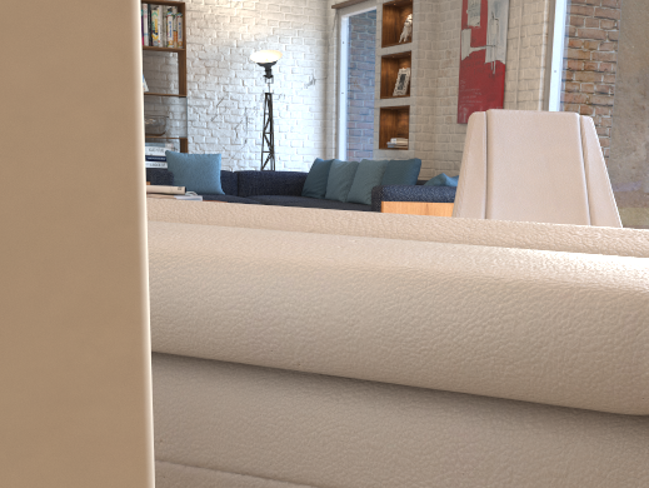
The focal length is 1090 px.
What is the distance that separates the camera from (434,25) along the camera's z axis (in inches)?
381

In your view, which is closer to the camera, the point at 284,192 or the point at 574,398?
the point at 574,398

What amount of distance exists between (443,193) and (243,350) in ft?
22.7

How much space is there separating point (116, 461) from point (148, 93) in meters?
11.1

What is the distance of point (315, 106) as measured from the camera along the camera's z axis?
40.4 feet

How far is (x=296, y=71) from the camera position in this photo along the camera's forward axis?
12.2 metres

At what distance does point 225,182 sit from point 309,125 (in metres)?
1.67

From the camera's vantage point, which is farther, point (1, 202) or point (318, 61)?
point (318, 61)

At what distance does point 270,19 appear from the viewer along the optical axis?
12070 millimetres

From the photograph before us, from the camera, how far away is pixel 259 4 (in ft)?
39.4

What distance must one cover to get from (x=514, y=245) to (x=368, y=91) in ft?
34.6

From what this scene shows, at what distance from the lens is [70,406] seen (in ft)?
1.43

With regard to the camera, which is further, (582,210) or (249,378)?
(582,210)

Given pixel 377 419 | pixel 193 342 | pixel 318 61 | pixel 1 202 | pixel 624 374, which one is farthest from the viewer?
pixel 318 61

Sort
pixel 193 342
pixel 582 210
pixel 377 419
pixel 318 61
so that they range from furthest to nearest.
pixel 318 61 > pixel 582 210 > pixel 193 342 > pixel 377 419

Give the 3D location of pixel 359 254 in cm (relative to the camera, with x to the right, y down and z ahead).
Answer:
(3, 1, 87)

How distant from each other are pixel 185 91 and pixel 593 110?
16.4ft

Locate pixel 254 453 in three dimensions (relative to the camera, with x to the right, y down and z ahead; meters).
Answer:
(-0.06, 0.17, 0.89)

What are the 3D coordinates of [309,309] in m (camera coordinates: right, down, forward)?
(-0.01, 0.05, 0.84)

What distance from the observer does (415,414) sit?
828 millimetres

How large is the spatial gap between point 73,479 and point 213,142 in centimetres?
1162

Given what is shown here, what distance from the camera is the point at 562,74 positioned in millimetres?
7989

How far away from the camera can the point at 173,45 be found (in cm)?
1142
